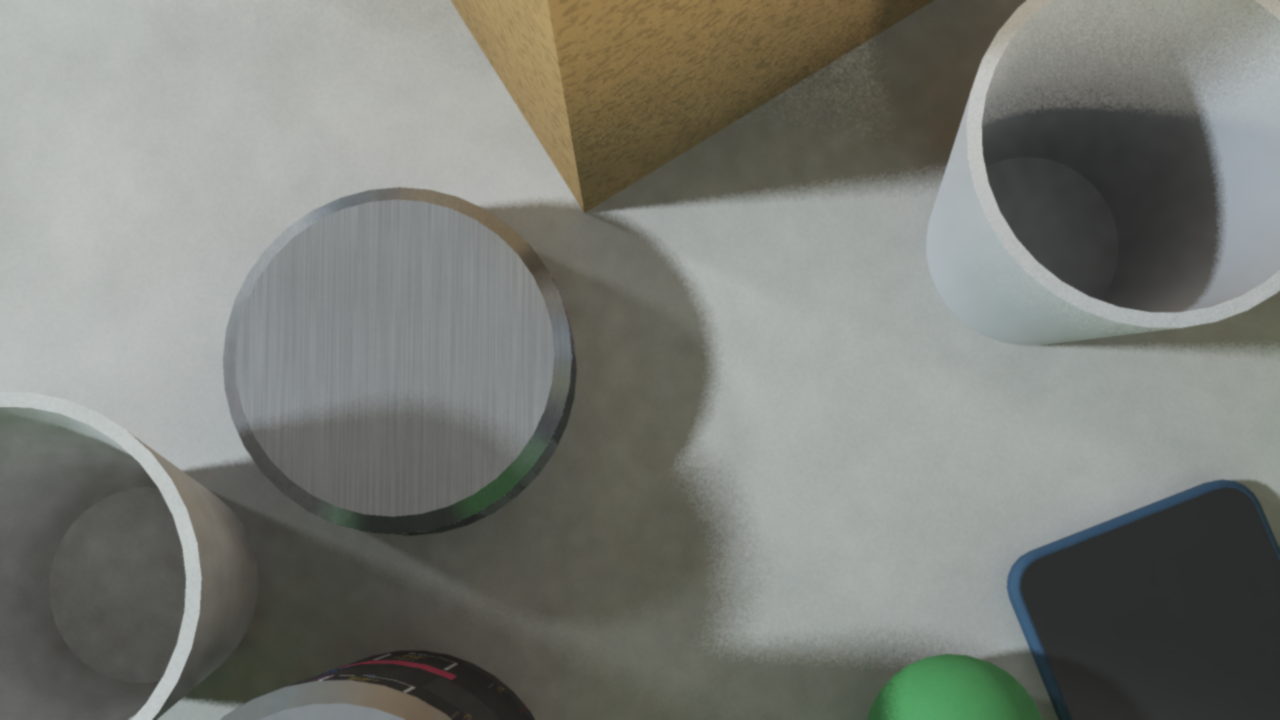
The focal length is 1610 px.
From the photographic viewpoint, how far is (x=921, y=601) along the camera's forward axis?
41.4cm

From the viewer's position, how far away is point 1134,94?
0.375 metres

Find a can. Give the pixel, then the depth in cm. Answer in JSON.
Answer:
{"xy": [400, 362], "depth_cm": 38.7}

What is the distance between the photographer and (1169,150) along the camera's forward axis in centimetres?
38.2

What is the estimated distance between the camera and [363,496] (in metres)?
0.383

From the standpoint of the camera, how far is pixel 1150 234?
40.1 centimetres

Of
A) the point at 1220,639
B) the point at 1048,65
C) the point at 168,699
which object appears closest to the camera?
the point at 168,699

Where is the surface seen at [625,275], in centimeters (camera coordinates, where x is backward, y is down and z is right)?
(-42.5, -2.2, -0.4)

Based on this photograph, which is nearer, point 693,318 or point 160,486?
point 160,486

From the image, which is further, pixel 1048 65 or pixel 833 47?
pixel 833 47

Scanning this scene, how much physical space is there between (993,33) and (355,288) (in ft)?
0.603

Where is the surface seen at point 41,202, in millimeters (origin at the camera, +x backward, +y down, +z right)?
(-428, -42, -159)

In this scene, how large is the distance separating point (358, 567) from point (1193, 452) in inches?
8.62

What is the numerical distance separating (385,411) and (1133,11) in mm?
192

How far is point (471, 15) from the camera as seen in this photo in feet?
1.323

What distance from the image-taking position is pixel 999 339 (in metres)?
0.418

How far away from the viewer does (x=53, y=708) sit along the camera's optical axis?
372mm

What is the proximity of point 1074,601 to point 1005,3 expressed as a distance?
16.0cm
